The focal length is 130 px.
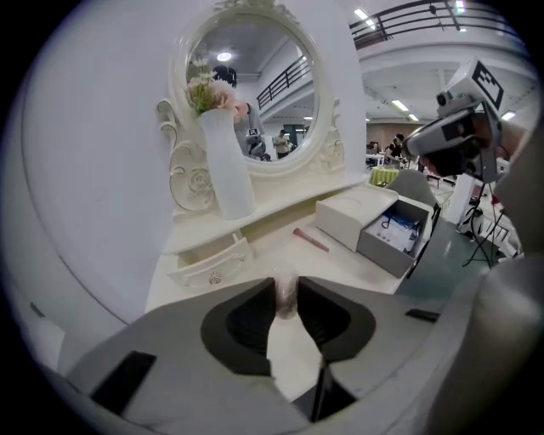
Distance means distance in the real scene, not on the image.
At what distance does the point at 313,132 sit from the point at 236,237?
17.64 inches

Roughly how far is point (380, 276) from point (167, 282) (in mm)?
477

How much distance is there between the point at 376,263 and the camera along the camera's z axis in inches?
8.92

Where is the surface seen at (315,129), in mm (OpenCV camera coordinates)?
(139, -319, 422)

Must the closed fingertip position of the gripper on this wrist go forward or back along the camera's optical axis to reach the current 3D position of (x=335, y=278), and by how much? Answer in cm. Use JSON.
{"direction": "forward", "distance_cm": 11.4}

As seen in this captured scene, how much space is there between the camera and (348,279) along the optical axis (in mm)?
214

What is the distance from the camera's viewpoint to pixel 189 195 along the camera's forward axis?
30.6cm

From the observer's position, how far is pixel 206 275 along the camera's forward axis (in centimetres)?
21.3

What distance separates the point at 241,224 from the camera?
11.16 inches

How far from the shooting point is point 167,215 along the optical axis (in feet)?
1.007

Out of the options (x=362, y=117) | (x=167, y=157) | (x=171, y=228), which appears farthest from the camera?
(x=362, y=117)

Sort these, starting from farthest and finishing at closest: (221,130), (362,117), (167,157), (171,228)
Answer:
1. (362,117)
2. (171,228)
3. (167,157)
4. (221,130)

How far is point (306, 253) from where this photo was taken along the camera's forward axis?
292 mm

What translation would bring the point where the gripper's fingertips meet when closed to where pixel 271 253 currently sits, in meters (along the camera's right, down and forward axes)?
(-0.026, 0.044, 0.198)

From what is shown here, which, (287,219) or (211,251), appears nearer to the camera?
(211,251)

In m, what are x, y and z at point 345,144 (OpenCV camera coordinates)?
(0.311, -0.324, 0.517)

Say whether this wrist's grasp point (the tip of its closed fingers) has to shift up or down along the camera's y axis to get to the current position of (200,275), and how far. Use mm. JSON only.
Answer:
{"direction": "down", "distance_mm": 63}

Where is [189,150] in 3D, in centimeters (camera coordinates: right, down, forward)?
(-22.5, -15.9, 26.4)

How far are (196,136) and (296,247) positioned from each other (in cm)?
37.3

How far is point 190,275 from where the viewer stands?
20.0 centimetres

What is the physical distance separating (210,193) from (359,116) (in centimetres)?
80.7

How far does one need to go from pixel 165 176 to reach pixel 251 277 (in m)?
0.339

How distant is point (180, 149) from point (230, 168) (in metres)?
0.154

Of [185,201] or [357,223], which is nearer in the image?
[357,223]

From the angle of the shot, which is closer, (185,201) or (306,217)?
(185,201)

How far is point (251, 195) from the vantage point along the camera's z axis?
30.9 centimetres

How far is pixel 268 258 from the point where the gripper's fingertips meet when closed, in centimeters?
19.6
